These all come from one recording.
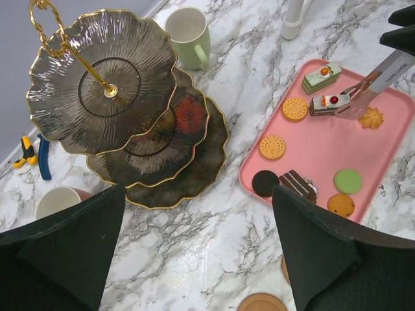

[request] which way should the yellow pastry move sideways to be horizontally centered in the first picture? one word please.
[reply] Left.
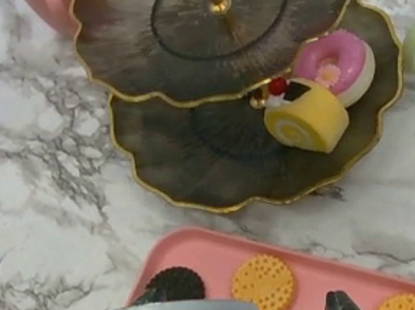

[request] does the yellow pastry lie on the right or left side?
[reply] Right.
